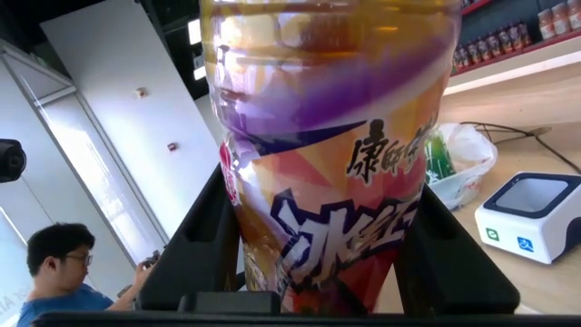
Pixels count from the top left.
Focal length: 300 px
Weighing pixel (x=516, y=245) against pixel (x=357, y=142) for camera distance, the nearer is pixel (x=357, y=142).
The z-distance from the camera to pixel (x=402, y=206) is 8 centimetres.
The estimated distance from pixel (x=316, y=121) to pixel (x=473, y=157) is 60 centimetres.
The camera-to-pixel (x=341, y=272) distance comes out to 8 centimetres.
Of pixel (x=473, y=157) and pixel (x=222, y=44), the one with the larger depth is pixel (x=473, y=157).
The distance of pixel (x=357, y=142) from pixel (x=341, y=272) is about 4 centimetres.
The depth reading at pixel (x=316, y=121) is 6 centimetres.
